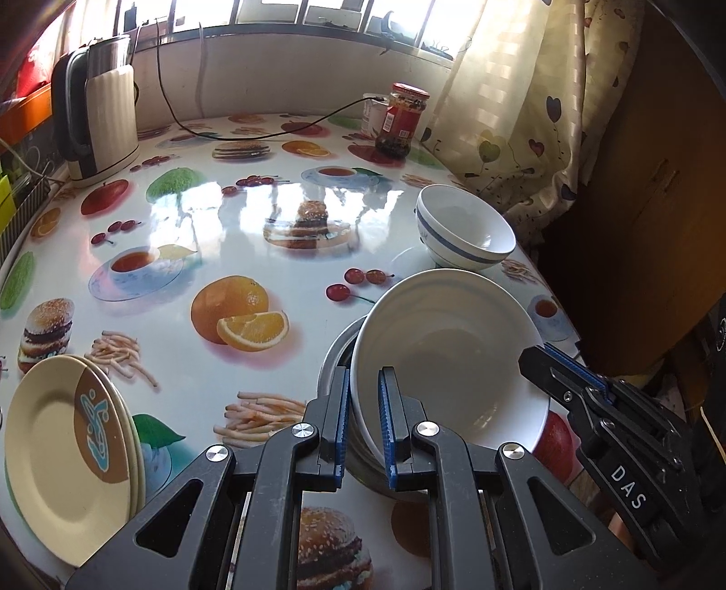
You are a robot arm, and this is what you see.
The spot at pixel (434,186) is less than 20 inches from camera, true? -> Yes.
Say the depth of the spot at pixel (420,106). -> Around 14.7 inches.
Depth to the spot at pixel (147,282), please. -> 7.6 inches.
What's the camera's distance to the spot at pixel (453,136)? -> The camera is 20.8 inches from the spot at pixel (453,136).
